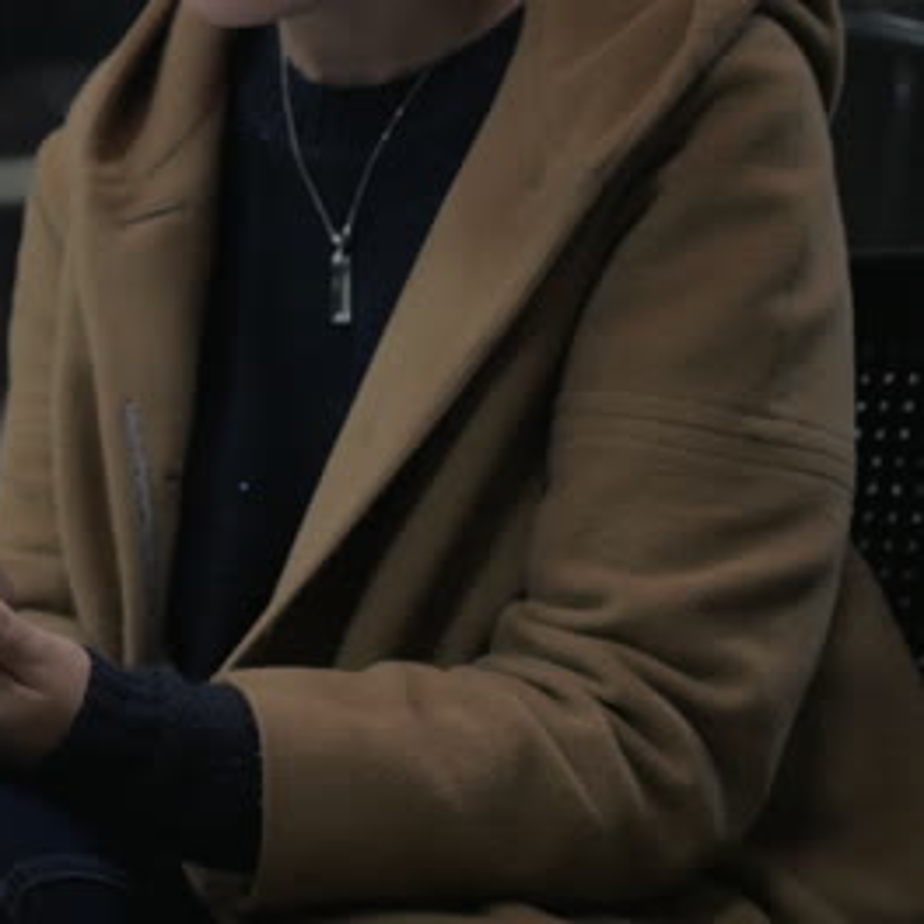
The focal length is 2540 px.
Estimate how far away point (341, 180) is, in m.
1.285
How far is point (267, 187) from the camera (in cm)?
131.8
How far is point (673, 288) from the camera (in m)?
1.122
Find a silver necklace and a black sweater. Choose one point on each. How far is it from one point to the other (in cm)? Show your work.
Silver necklace: pixel (362, 187), depth: about 127.4 cm
Black sweater: pixel (264, 421), depth: about 129.1 cm
Difference across the image: about 12.7 cm
Depth difference = 129.1 - 127.4 = 1.7 cm
Distance = sqrt(difference across the image^2 + depth difference^2) = sqrt(12.7^2 + 1.7^2) = 12.8 cm
